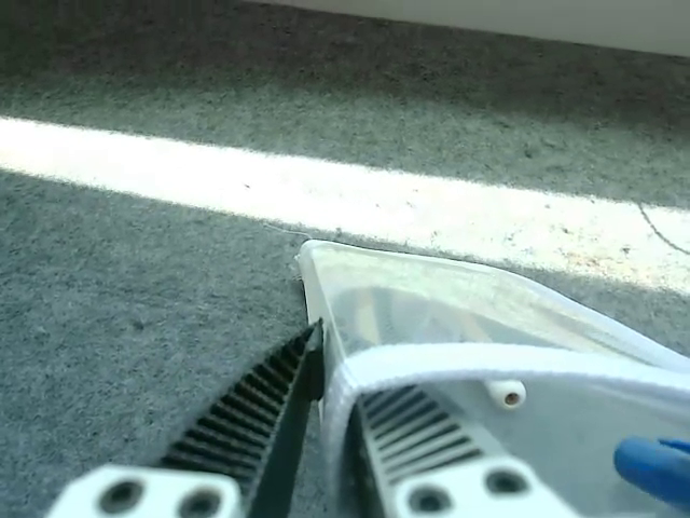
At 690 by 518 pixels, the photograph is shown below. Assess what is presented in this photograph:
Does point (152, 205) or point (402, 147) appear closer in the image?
point (152, 205)

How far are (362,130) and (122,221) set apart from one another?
0.18 metres

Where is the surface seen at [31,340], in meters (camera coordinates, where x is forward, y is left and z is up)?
(0.276, 0.177, -0.046)

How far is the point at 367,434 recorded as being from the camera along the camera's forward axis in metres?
0.09

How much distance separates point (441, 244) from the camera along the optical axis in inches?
12.52

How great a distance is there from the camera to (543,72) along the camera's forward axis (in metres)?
0.41

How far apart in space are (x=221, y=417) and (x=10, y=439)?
0.22 m

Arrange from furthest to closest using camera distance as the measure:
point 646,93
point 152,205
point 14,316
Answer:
point 646,93
point 152,205
point 14,316

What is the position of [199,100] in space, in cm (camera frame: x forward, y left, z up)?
(37.7, 11.2, 12.1)

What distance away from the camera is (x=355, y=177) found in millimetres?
344

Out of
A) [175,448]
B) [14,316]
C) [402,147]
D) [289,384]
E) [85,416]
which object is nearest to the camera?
[175,448]

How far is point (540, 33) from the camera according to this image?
0.43m

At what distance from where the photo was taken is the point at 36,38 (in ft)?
1.34

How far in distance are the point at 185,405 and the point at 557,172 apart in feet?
0.96

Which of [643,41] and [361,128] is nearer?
[361,128]

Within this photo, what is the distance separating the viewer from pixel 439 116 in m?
0.38

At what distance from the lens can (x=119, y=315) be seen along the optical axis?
28.5 centimetres

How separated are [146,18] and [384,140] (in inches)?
9.60

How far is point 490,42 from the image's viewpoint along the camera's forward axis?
0.42m

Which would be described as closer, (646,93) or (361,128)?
(361,128)

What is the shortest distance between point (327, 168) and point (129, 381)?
18.6 cm

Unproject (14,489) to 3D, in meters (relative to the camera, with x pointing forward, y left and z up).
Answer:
(0.237, 0.162, -0.113)

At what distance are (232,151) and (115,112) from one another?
98 mm
